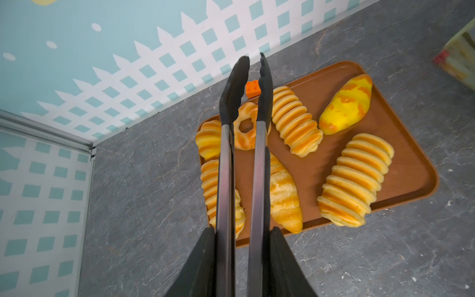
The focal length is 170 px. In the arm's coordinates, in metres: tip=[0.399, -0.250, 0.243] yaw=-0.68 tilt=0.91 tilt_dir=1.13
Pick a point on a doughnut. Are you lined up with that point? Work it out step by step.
Doughnut: at (248, 138)
Where the gripper would land if it went straight down: (239, 239)
Offset right in the image ≈ -0.041 m (measured parallel to the ground, though from here the point appears right of the landing spot)
Offset up in the image ≈ 0.154 m
Image right, in the arm's axes = (cos(yaw), sin(yaw)) = (cos(-0.68), sin(-0.68)) = (0.778, -0.629)
Image up, in the arm's axes = (-sin(yaw), cos(yaw)) = (0.629, 0.778)
Move = offset right * image right + offset up * image up = -0.041 * (0.778, -0.629) + 0.154 * (0.629, 0.778) = (0.065, 0.146) m
Target = tip + move = (0.399, -0.250) + (0.065, 0.146) = (0.464, -0.104) m
Length of the move = sqrt(0.065^2 + 0.146^2) = 0.160 m
Lined up (within 0.02 m)? 0.160 >= 0.02, so no
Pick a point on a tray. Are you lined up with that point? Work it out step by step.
Tray: at (414, 151)
Where the gripper would land if it went straight down: (239, 239)
Offset right in the image ≈ 0.230 m
Offset up in the image ≈ 0.104 m
Image right, in the arm's axes = (cos(yaw), sin(yaw)) = (cos(-0.68), sin(-0.68)) = (0.778, -0.629)
Image up, in the arm's axes = (-sin(yaw), cos(yaw)) = (0.629, 0.778)
Move = offset right * image right + offset up * image up = 0.230 * (0.778, -0.629) + 0.104 * (0.629, 0.778) = (0.244, -0.064) m
Target = tip + move = (0.399, -0.250) + (0.244, -0.064) = (0.643, -0.314) m
Length of the move = sqrt(0.244^2 + (-0.064)^2) = 0.252 m
Lined up (within 0.02 m)? 0.252 >= 0.02, so no
